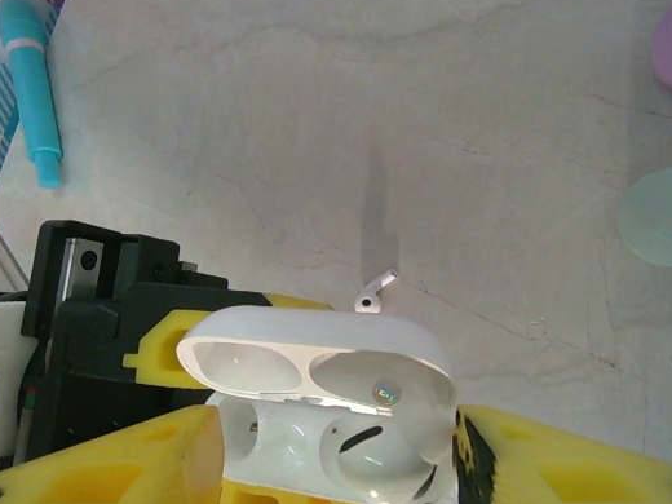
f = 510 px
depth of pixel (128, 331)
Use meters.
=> roughly 0.137 m
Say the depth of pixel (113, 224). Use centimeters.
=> roughly 45.8 cm
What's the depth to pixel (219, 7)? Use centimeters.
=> roughly 40.1 cm
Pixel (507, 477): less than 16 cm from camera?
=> yes
